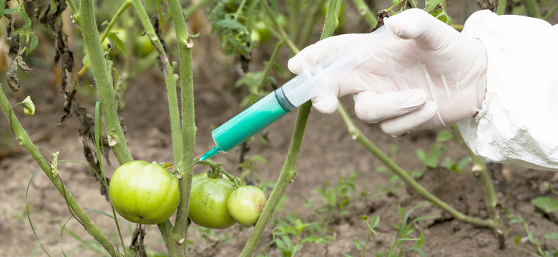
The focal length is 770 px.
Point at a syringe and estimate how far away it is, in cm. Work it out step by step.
Position in the image: (295, 93)
Edges: (192, 164), (390, 30)
Apparent span = sqrt((390 - 192)^2 + (164 - 30)^2) = 239 px
Actual span ≈ 17.6 cm
Depth = focal length * actual span / apparent span = 770 * 17.6 / 239 = 56.7 cm
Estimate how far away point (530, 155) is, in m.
0.61
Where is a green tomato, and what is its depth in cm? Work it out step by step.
Position in the image: (144, 193)
Edges: (110, 180), (177, 205)
Apparent span = sqrt((177 - 110)^2 + (205 - 180)^2) = 72 px
Actual span ≈ 5.3 cm
Depth = focal length * actual span / apparent span = 770 * 5.3 / 72 = 56.7 cm
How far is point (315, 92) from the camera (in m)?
0.57
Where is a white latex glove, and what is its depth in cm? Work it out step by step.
Position in the image: (408, 76)
Edges: (292, 71), (486, 73)
Apparent span = sqrt((486 - 292)^2 + (73 - 71)^2) = 194 px
Actual span ≈ 15.5 cm
Depth = focal length * actual span / apparent span = 770 * 15.5 / 194 = 61.5 cm
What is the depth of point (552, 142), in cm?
59.6
